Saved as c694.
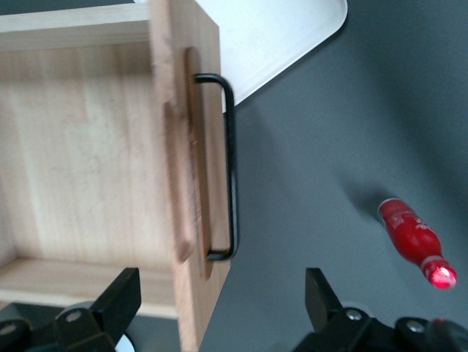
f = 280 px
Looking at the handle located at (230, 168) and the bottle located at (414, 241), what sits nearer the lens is the handle.
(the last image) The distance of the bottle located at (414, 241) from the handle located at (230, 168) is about 10.7 in.
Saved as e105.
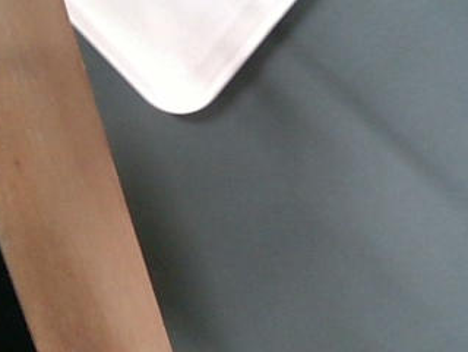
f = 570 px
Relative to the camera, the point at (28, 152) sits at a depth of 7.2 in.
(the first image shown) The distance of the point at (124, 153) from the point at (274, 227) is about 12.1 in.
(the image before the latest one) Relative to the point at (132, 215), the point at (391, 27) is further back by 2.7 in.
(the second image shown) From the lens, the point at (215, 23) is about 13.7 in away.
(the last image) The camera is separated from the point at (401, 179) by 13.2 in.
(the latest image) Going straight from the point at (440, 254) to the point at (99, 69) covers 9.9 in.
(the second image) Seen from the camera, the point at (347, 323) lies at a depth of 14.7 in.
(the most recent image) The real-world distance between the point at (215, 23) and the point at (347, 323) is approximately 8.3 in.
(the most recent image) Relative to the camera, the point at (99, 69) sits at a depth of 15.2 in.
